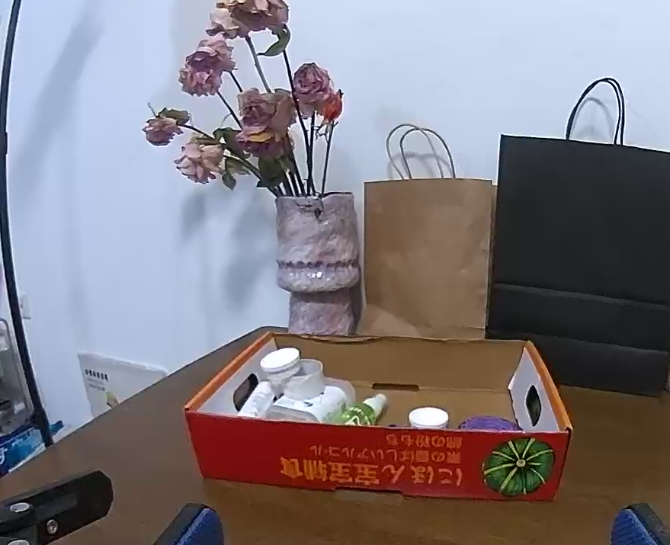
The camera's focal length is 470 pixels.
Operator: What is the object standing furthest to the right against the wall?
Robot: It is a black paper bag with a handle.
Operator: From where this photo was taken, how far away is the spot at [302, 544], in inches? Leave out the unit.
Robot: 11.9
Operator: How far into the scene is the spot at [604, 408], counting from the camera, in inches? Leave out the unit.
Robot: 18.6
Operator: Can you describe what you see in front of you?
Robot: A brown table holds an open red cardboard box with bottles and jars inside, and behind it a vase of faded pink flowers, a brown paper bag and a black bag stand near a white wall.
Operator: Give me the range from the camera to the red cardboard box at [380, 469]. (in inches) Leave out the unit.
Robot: 13.7
